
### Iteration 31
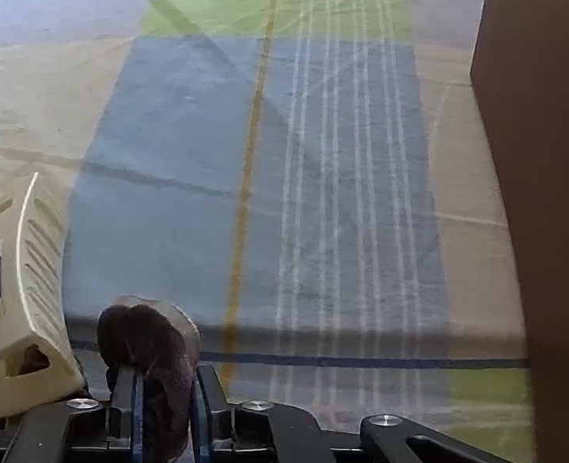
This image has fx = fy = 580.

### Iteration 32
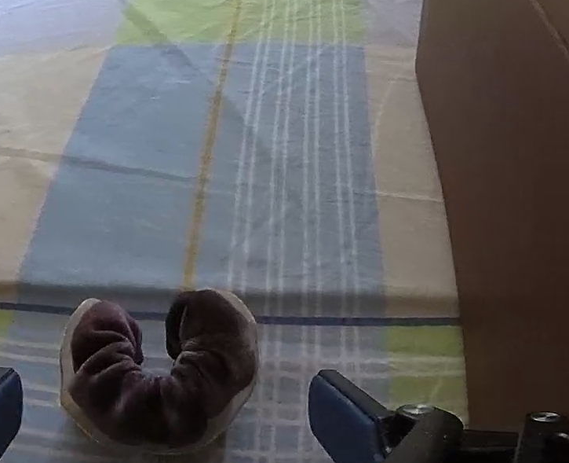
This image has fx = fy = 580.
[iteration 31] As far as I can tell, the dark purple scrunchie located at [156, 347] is twelve centimetres from the camera.
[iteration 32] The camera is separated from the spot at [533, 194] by fifteen centimetres.
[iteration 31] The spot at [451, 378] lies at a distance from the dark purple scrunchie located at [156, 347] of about eleven centimetres.
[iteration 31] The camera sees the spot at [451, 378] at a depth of nineteen centimetres.
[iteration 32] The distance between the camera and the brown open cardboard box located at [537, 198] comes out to fifteen centimetres.
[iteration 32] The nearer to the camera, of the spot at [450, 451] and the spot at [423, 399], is the spot at [450, 451].
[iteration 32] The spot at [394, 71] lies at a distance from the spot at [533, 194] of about eighteen centimetres.
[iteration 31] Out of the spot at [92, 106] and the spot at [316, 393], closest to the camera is the spot at [316, 393].
